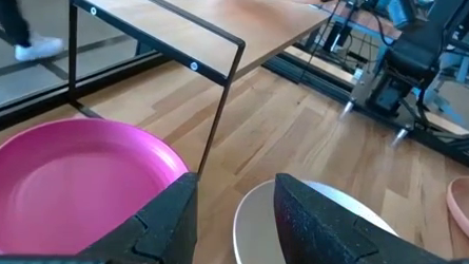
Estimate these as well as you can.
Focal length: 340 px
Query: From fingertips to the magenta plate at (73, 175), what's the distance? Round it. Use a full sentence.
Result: From the fingertips, the distance to the magenta plate at (73, 175) comes to 29cm.
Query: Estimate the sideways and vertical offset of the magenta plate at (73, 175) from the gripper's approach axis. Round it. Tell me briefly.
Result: It's 15cm to the left and 11cm down.
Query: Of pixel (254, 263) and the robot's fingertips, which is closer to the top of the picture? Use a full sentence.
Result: The robot's fingertips are nearer the top of the picture than pixel (254, 263).
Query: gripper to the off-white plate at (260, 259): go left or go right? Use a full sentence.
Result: Relative to my fingers, the off-white plate at (260, 259) is on my right.
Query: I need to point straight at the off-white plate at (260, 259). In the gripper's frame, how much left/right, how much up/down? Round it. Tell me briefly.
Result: Move 4cm to the right and 18cm down.
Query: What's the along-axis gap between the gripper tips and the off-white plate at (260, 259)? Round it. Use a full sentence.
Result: Along the tool axis, the off-white plate at (260, 259) sits beyond the tool tip by 18cm.
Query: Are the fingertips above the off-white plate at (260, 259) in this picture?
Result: Yes.
